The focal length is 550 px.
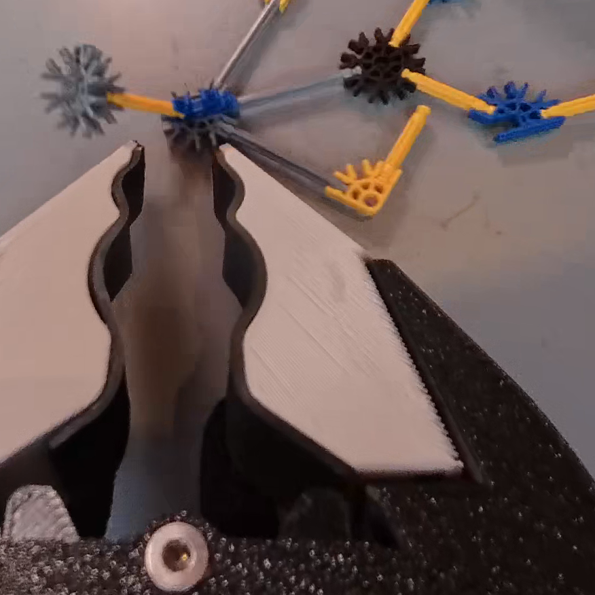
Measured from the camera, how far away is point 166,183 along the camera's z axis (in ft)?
0.49

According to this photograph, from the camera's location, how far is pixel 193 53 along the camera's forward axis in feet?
0.51

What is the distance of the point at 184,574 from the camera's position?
57 millimetres

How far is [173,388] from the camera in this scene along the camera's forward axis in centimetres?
14.4

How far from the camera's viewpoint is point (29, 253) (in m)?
0.09

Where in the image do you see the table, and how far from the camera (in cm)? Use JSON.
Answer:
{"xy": [524, 298], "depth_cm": 15.2}

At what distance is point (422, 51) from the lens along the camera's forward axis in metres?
0.16

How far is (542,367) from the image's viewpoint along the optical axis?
150mm

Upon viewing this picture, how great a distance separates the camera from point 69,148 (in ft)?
0.49
